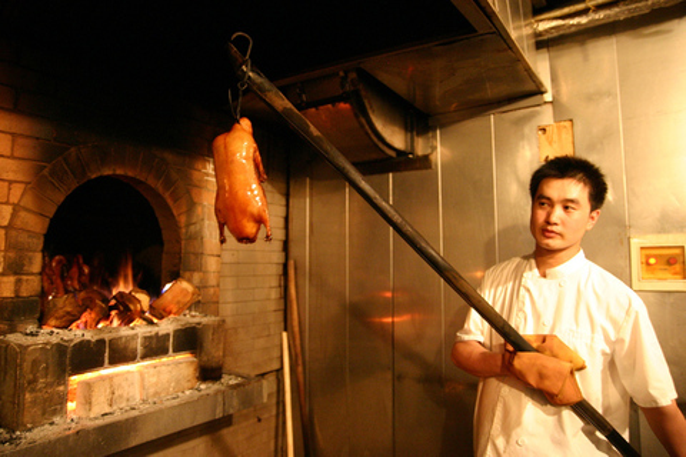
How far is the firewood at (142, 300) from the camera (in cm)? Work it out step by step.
Endpoints: (133, 288), (148, 310)
Actual size ≈ 17.9 cm
Apparent size = sqrt((148 - 133)^2 + (310 - 288)^2) = 27 px
Focal length ≈ 420 px
Distance from the camera = focal length * actual size / apparent size = 420 * 17.9 / 27 = 278.4 cm
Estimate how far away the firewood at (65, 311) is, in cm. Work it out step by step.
Endpoints: (45, 310), (84, 310)
Actual size ≈ 21.9 cm
Apparent size = 84 - 45 = 39 px
Distance from the camera = focal length * actual size / apparent size = 420 * 21.9 / 39 = 235.8 cm
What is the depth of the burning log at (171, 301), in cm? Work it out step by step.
Endpoints: (153, 316), (192, 284)
Actual size ≈ 33.7 cm
Apparent size = sqrt((192 - 153)^2 + (316 - 284)^2) = 50 px
Distance from the camera = focal length * actual size / apparent size = 420 * 33.7 / 50 = 283.1 cm
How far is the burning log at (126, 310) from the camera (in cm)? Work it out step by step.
Endpoints: (115, 294), (136, 320)
Actual size ≈ 20.9 cm
Apparent size = sqrt((136 - 115)^2 + (320 - 294)^2) = 33 px
Distance from the camera = focal length * actual size / apparent size = 420 * 20.9 / 33 = 266.0 cm
